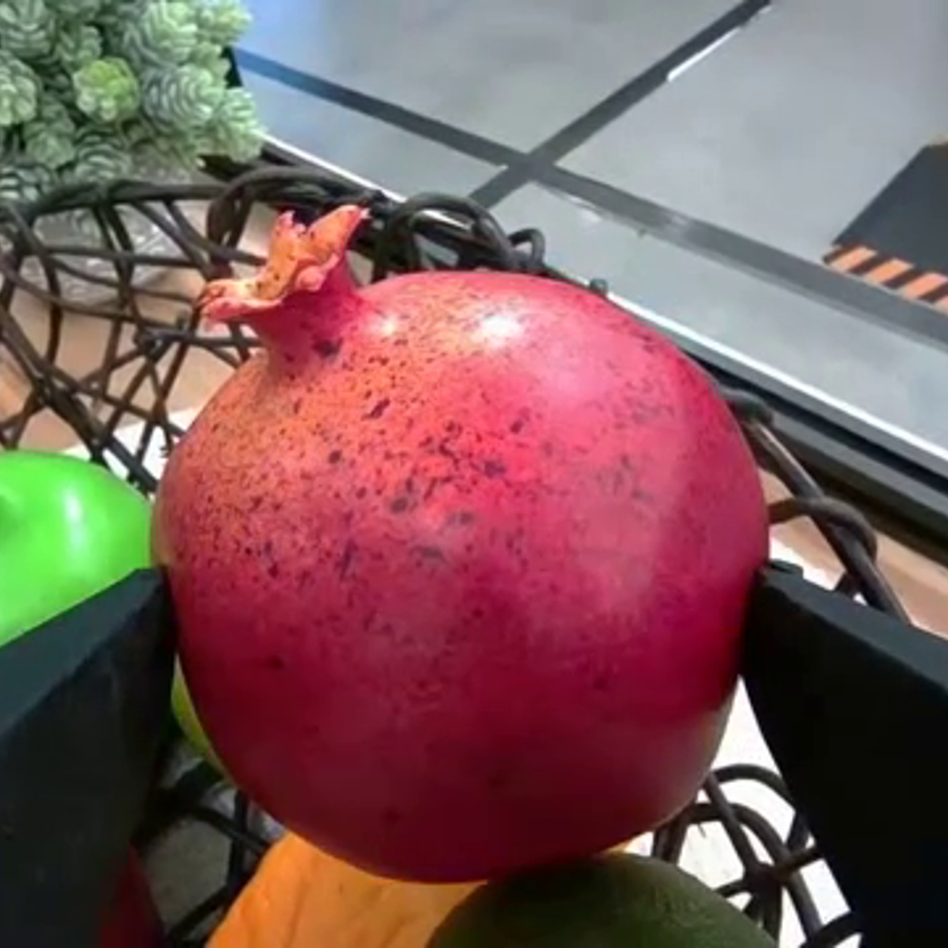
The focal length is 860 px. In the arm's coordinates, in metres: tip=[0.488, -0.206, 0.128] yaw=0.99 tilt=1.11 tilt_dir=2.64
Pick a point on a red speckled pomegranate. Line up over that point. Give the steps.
Red speckled pomegranate: at (456, 501)
Spot straight below the gripper: (479, 615)
Offset right in the image ≈ 0.000 m
Offset up in the image ≈ -0.006 m (measured parallel to the ground, though from here the point appears above the landing spot)
Image right, in the arm's axes = (cos(yaw), sin(yaw)) = (cos(0.99), sin(0.99)) = (0.549, 0.836)
Image up, in the arm's axes = (-sin(yaw), cos(yaw)) = (-0.836, 0.549)
Move = offset right · image right + offset up · image up = 0.000 · (0.549, 0.836) + (-0.006) · (-0.836, 0.549) = (0.005, -0.003) m
Goal = tip + move = (0.488, -0.206) + (0.005, -0.003) = (0.493, -0.209) m
Length of the move = √(0.005² + (-0.003)²) = 0.006 m
Lined up already (within 0.02 m)? 0.006 < 0.02, so yes
